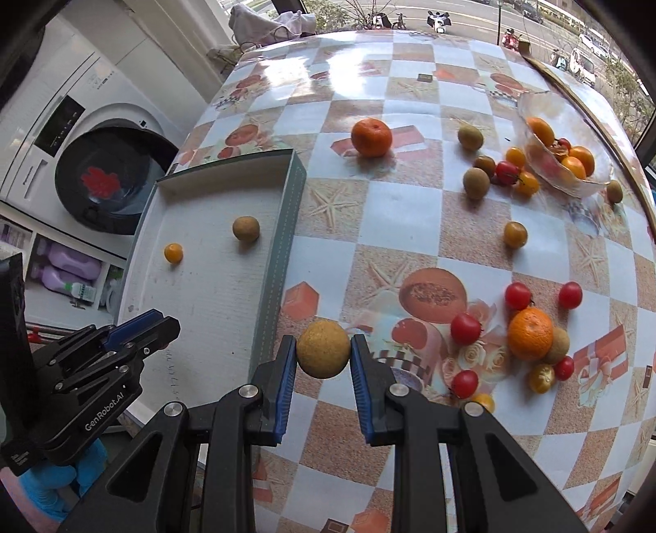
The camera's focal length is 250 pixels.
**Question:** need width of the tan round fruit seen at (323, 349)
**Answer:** Somewhere near 2.4 cm.

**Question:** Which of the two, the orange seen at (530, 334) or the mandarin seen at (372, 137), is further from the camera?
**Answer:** The mandarin, by depth.

